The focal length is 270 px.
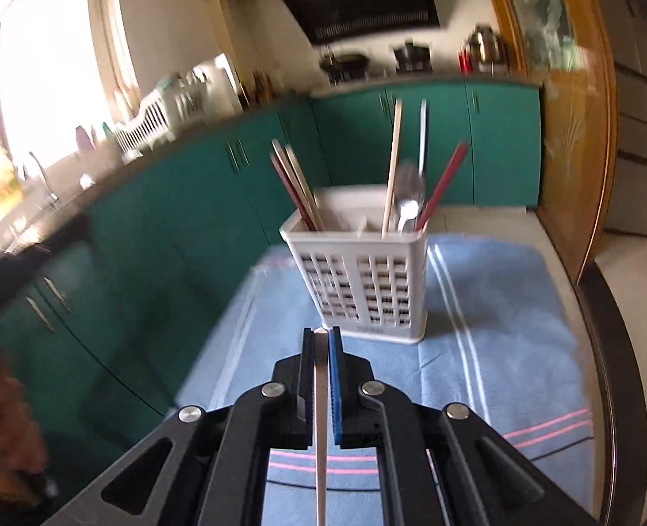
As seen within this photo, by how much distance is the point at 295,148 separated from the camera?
3.974ft

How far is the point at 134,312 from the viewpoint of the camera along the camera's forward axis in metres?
0.54

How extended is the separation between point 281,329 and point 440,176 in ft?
4.33

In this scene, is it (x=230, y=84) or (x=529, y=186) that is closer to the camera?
(x=230, y=84)

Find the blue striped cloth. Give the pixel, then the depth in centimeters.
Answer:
(504, 334), 27.4 centimeters

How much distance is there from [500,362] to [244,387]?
0.32 metres

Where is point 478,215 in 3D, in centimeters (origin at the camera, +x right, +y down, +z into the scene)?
(87.4, -27.0, 134.8)

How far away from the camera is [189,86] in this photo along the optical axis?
0.67 meters

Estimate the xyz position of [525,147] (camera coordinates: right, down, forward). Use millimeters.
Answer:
(1058, -608, 1041)

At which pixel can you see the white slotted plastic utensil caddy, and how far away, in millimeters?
(362, 286), 275 millimeters

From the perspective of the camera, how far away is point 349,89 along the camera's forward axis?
1.21 meters

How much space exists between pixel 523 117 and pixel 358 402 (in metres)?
1.54

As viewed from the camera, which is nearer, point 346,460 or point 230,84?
point 346,460

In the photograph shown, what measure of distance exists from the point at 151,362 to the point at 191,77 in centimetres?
88.5

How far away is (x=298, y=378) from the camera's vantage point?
85 millimetres

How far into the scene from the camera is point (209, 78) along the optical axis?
783 mm

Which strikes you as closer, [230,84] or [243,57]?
[230,84]

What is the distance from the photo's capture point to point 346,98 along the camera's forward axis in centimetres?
124.8

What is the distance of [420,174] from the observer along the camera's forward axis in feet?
0.78

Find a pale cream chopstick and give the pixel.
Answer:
(320, 445)
